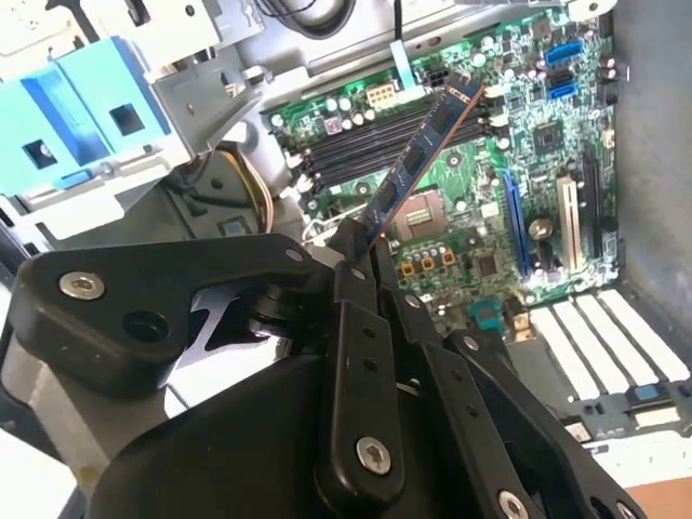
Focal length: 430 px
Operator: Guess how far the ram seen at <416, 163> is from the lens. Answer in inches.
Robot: 6
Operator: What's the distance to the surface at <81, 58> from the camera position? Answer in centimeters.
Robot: 16
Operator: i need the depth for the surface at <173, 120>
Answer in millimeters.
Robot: 181
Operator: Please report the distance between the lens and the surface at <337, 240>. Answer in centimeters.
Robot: 15
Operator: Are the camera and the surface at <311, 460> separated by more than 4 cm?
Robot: Yes
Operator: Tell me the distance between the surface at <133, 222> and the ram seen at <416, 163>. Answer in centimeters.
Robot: 23
